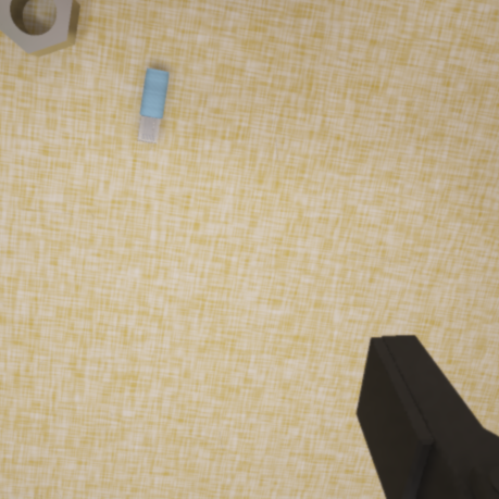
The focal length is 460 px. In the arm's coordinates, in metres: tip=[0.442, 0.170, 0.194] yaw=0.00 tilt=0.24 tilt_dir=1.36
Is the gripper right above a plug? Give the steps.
Plug: at (152, 104)
Spot straight below the gripper: (151, 190)
Gap right in the image ≈ 0.003 m
Gap up in the image ≈ 0.053 m
Image right, in the arm's axes = (cos(yaw), sin(yaw)) = (cos(0.00), sin(0.00)) = (1.000, 0.000)
Image up, in the arm's axes = (-sin(yaw), cos(yaw)) = (0.000, 1.000)
Move = gap right × image right + gap up × image up = 0.003 × (1.000, 0.000) + 0.053 × (0.000, 1.000) = (0.003, 0.053) m
Target = tip + move = (0.442, 0.170) + (0.003, 0.053) = (0.445, 0.223) m
Distance to move = √(0.003² + 0.053²) = 0.053 m
Lined up (within 0.02 m)? 0.053 ≥ 0.02, so no
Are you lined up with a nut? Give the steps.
Nut: at (16, 2)
Spot straight below the gripper: (151, 190)
Gap right in the image ≈ -0.070 m
Gap up in the image ≈ 0.108 m
Image right, in the arm's axes = (cos(yaw), sin(yaw)) = (cos(0.00), sin(0.00)) = (1.000, 0.000)
Image up, in the arm's axes = (-sin(yaw), cos(yaw)) = (0.000, 1.000)
Move = gap right × image right + gap up × image up = -0.070 × (1.000, 0.000) + 0.108 × (0.000, 1.000) = (-0.070, 0.108) m
Target = tip + move = (0.442, 0.170) + (-0.070, 0.108) = (0.372, 0.278) m
Distance to move = √((-0.070)² + 0.108²) = 0.129 m
Lined up (within 0.02 m)? 0.129 ≥ 0.02, so no
